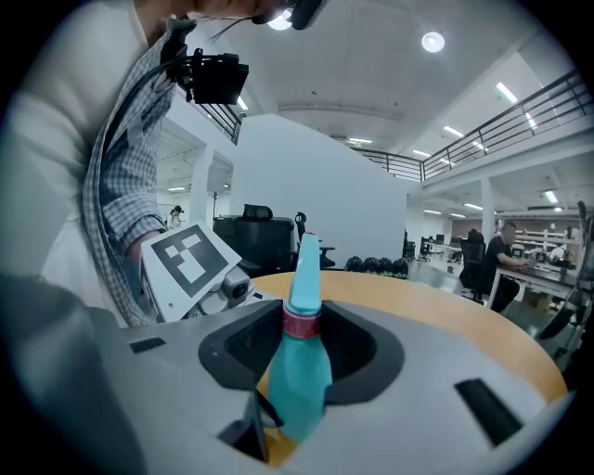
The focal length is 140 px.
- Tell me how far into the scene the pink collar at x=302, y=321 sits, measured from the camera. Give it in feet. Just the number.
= 0.3
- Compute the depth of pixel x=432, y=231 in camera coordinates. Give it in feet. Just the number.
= 12.2
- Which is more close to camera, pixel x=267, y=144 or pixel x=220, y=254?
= pixel x=220, y=254
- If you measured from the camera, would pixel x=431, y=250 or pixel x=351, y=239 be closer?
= pixel x=351, y=239
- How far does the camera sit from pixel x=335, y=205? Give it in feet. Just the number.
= 8.1
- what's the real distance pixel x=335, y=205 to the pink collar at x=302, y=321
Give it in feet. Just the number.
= 8.3
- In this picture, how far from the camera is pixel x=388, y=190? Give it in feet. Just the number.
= 8.2
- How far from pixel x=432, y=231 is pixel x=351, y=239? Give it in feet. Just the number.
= 12.1
